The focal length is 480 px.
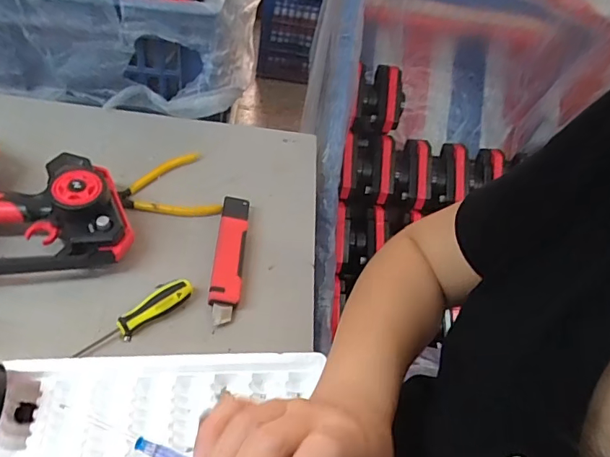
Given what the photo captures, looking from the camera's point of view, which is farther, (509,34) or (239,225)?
(509,34)

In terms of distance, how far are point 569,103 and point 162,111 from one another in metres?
0.844

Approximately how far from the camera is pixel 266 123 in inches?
78.40

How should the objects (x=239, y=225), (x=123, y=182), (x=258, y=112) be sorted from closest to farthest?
(x=239, y=225) < (x=123, y=182) < (x=258, y=112)

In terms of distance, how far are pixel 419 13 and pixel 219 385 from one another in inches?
39.86

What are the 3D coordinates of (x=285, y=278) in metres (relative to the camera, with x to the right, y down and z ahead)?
(-0.023, 0.058, 0.549)

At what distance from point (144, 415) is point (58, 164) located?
0.972 feet

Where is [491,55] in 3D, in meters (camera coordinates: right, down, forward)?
(0.431, -0.400, 1.145)

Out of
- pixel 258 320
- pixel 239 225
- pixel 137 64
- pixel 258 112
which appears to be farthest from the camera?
pixel 258 112

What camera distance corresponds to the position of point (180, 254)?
538 mm

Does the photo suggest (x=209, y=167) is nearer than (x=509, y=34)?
Yes

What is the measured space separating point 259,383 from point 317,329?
250mm

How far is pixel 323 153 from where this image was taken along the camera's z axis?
0.712 meters

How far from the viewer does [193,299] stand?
493 mm

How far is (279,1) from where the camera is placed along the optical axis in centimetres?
191.3

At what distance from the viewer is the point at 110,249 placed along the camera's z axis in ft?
1.569

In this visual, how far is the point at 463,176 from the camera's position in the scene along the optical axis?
98.5cm

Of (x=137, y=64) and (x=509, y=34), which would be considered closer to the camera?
(x=137, y=64)

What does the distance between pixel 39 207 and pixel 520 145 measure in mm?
993

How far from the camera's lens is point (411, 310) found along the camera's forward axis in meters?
0.388

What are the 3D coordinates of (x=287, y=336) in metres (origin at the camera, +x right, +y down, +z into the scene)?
(-0.019, 0.114, 0.504)

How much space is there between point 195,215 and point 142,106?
251mm

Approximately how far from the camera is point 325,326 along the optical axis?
685 mm
